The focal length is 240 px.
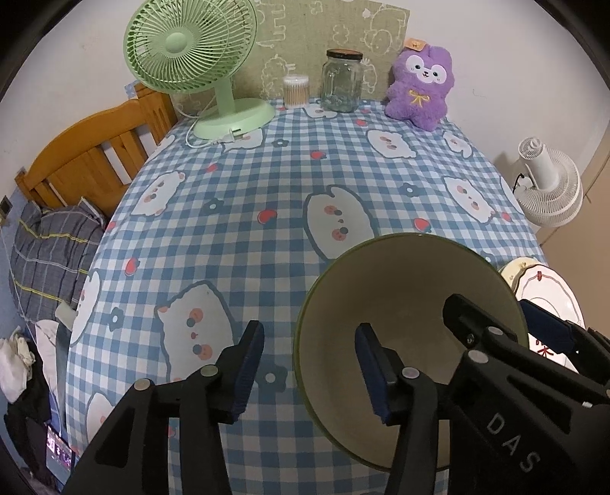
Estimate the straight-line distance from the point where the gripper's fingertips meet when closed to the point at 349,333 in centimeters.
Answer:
2.7

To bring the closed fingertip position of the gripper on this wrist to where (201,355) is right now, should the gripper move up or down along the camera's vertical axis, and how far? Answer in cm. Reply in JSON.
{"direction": "down", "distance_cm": 4.6}

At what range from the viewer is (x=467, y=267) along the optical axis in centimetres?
11.8

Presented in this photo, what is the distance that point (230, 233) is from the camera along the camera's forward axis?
0.821 feet

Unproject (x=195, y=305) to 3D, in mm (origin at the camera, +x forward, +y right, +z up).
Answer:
(207, -109, -39)

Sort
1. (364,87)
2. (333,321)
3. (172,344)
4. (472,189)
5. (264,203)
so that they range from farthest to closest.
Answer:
(364,87) → (472,189) → (264,203) → (172,344) → (333,321)

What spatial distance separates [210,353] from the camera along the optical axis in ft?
0.607

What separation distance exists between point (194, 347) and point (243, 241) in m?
0.120

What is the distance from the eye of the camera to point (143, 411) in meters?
0.049

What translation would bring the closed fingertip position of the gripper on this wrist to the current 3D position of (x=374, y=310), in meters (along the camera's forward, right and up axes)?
(0.014, 0.043, 0.006)

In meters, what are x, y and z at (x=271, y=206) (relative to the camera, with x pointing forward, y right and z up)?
(0.270, -0.043, 0.070)

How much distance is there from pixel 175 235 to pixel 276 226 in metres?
0.125

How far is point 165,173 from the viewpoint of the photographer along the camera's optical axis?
315mm

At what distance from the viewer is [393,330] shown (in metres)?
0.149

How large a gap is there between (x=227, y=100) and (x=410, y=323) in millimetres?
474

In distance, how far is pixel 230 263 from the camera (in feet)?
0.758

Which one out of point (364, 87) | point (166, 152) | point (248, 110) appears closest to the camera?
point (166, 152)

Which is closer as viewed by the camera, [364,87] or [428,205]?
[428,205]

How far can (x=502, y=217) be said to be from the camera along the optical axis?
275mm

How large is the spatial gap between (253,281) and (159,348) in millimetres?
119

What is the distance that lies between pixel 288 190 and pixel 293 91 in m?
0.278

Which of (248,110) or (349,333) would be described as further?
(248,110)

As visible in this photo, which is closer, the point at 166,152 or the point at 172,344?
the point at 172,344

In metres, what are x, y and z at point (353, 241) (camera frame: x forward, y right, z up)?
(0.245, 0.049, 0.026)

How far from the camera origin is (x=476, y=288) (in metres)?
0.115

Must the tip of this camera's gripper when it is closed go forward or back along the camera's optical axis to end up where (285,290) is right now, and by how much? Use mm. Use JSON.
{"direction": "forward", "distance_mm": 86}

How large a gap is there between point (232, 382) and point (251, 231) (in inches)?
7.86
